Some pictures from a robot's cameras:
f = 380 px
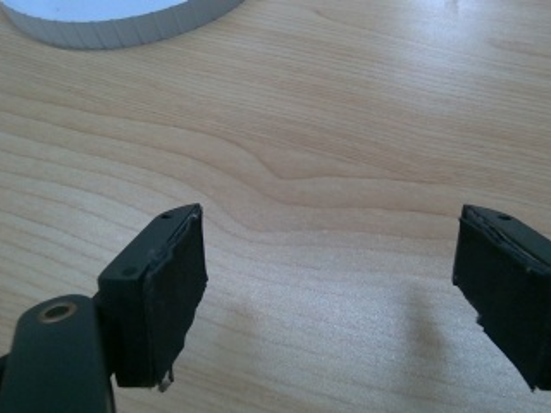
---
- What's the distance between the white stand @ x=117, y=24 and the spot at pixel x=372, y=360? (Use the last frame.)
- around 193 mm
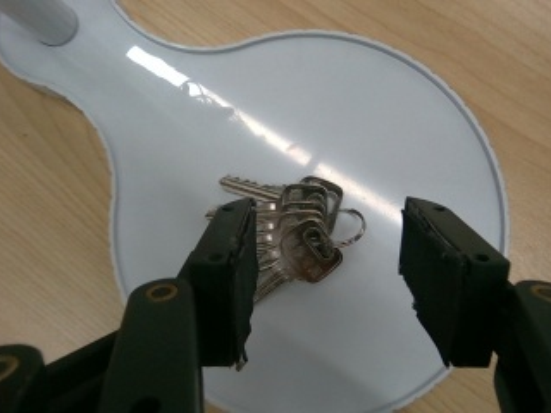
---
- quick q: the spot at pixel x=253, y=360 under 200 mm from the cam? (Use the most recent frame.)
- yes
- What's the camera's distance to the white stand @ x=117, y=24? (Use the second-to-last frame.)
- around 192 mm
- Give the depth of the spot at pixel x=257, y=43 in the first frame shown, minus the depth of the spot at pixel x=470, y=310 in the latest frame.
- 123 mm
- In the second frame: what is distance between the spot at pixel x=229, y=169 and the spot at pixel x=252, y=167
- around 10 mm
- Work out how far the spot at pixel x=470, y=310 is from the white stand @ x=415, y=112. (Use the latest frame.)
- around 114 mm
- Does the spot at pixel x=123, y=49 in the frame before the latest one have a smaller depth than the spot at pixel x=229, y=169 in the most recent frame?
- no
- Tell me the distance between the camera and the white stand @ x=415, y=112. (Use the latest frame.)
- around 162 mm
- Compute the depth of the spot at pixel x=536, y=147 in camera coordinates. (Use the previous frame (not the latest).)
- around 145 mm
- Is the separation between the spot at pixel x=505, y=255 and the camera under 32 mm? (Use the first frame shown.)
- no
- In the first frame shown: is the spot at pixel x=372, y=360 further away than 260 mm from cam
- no
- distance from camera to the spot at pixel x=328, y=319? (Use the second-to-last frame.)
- around 120 mm
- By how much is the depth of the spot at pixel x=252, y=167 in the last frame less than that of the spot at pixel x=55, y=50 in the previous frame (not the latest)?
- 38 mm
